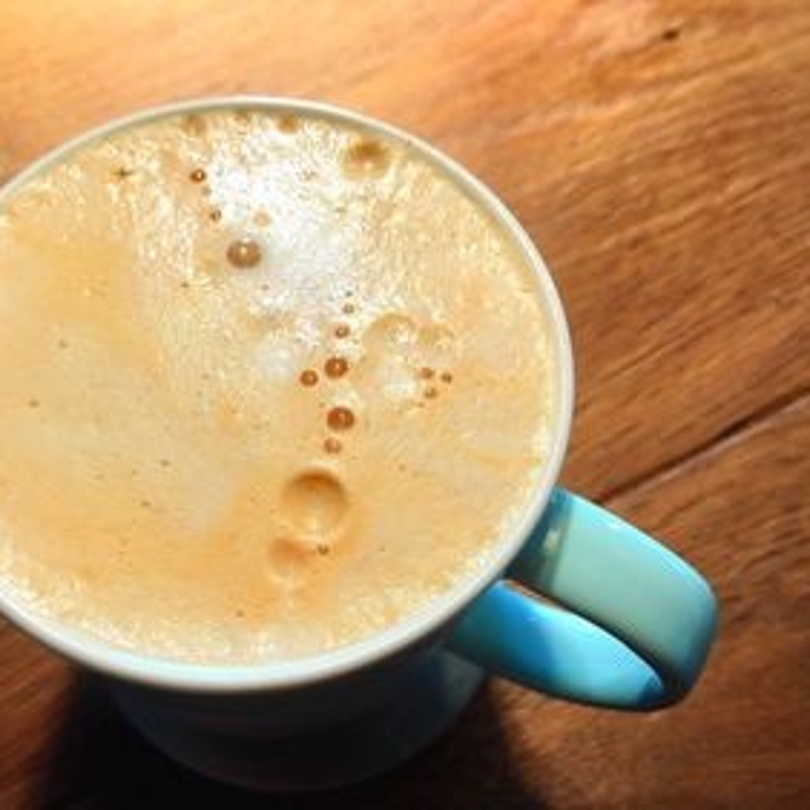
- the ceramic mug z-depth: 27.8 centimetres
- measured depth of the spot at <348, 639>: 25.6 centimetres
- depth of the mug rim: 25.0 centimetres
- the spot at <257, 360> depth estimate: 27.4 centimetres
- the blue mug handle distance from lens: 26.1 centimetres
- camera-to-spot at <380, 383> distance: 27.3 centimetres
